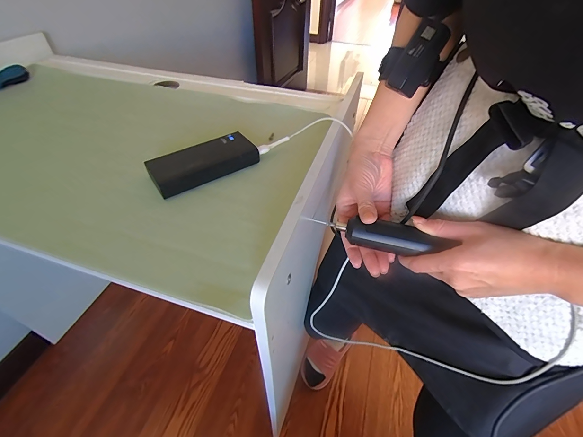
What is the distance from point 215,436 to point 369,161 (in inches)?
33.66

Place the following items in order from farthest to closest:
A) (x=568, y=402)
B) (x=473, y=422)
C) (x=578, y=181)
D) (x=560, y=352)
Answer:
(x=473, y=422)
(x=568, y=402)
(x=560, y=352)
(x=578, y=181)

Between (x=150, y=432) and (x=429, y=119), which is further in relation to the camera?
(x=150, y=432)

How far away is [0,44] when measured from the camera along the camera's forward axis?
629 mm

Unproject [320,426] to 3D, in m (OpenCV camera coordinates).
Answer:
(0.080, 0.585, 0.794)

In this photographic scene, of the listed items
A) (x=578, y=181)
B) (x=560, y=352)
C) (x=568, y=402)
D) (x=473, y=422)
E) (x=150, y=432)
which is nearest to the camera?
(x=578, y=181)

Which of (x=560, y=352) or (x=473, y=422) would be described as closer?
(x=560, y=352)

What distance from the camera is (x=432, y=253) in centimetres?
29.1

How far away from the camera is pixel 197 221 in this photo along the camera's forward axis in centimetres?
34.0

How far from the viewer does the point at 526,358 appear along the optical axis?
0.29 metres

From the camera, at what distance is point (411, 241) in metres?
0.30

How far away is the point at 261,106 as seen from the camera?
543 mm

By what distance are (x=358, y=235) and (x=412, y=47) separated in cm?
20.2

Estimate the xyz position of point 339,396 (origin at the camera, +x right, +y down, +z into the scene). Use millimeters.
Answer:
(143, 535, 852)

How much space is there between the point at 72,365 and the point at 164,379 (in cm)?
32.4

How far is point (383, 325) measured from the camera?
43.1 cm

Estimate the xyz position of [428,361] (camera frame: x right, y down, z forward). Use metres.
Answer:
(0.188, 0.196, 0.387)

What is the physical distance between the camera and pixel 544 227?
9.64 inches

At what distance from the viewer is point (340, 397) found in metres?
0.85

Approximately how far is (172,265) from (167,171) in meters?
0.13

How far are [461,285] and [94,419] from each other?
104.2cm

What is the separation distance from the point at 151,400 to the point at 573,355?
0.97 metres

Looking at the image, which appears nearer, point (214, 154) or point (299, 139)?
point (214, 154)
